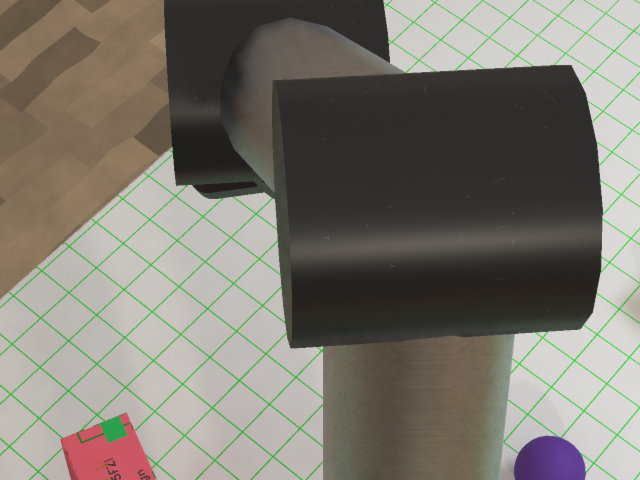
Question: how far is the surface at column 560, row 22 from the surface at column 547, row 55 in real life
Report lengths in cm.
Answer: Roughly 3.4 cm

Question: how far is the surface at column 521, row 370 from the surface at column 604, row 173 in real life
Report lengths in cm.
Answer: Roughly 16.9 cm

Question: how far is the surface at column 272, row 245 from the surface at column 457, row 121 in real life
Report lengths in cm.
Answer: Roughly 59.2 cm

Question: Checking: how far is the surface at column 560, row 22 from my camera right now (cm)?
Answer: Roughly 116.1 cm

